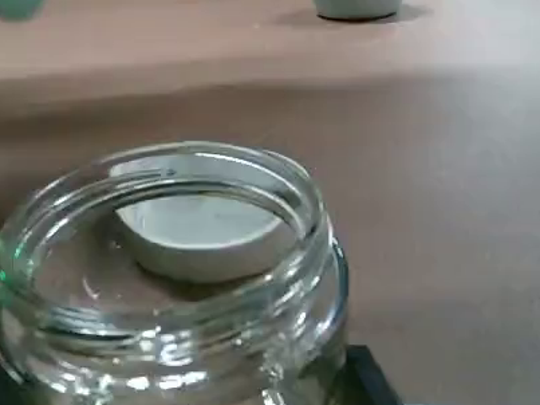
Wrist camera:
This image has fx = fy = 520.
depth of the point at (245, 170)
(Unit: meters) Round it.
About 0.19 meters.
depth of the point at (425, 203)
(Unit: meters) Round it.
About 0.25 meters.
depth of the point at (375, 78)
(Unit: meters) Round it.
About 0.41 meters.
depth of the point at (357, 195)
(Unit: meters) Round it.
About 0.26 meters.
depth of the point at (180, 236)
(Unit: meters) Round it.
About 0.19 meters.
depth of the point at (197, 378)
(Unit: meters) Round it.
About 0.12 meters.
